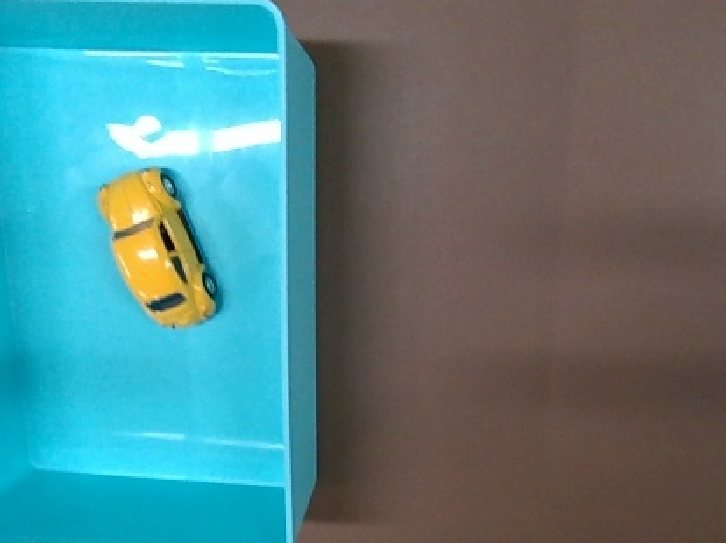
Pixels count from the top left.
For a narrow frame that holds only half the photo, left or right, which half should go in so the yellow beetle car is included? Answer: left
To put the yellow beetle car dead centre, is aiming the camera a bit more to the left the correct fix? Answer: yes
